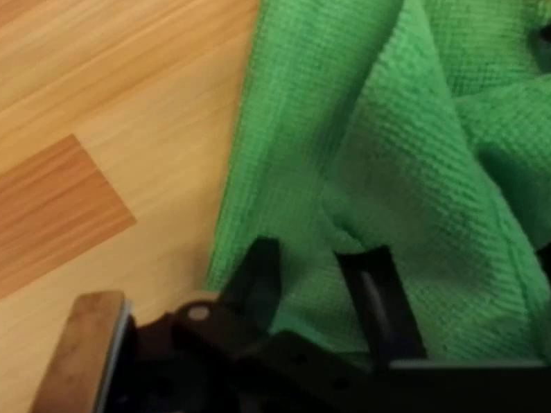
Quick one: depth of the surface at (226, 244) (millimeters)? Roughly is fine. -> 164 millimeters.
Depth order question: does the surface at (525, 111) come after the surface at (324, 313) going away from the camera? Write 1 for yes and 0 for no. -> 0
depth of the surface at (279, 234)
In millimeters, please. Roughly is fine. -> 157 millimeters.
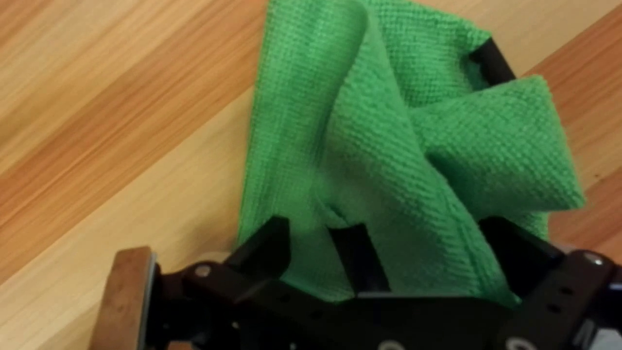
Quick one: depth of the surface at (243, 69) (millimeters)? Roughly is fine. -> 143 millimeters.
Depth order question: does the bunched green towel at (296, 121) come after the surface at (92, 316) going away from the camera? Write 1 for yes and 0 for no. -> 0
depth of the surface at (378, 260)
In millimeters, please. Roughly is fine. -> 132 millimeters.
